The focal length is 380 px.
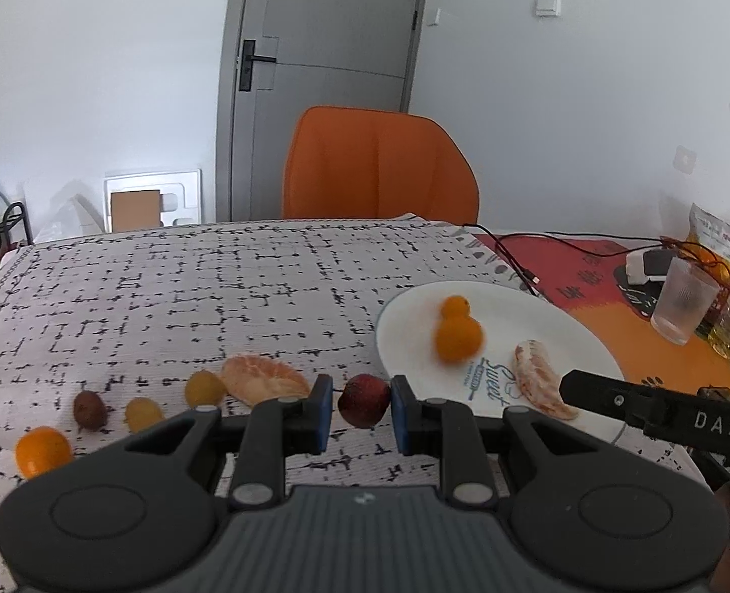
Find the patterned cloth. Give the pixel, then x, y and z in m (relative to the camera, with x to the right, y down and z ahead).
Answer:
[215, 301], at (-0.136, 0.005, 0.325)

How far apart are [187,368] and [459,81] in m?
1.46

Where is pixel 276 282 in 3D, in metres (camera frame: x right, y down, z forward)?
(-0.089, -0.014, 0.372)

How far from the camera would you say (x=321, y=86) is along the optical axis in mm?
1480

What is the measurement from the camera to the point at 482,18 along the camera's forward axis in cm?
106.5

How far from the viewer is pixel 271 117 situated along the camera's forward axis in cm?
148.2

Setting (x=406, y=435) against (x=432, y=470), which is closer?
(x=406, y=435)

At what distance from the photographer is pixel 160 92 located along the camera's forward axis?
1245 millimetres

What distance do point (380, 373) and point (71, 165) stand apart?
176.2cm

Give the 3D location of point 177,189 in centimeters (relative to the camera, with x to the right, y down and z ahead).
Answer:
(-83.6, -47.7, 147.7)

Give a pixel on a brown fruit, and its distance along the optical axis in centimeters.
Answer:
[88, 409], 18.3 centimeters

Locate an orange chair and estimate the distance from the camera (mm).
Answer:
[378,170], 818 mm

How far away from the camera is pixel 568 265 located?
551 millimetres

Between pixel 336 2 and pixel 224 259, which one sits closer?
pixel 224 259

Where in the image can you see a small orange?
(43, 450)

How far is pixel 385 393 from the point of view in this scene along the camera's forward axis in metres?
0.14

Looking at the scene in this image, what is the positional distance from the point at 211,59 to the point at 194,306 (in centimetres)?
146.3

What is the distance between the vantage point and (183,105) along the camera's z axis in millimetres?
1319

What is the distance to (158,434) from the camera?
0.08 meters

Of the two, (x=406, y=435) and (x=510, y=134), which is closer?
(x=406, y=435)

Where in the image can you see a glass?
[682, 301]

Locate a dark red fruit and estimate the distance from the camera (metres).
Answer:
(364, 401), 0.135 metres

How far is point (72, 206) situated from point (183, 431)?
66.18 inches
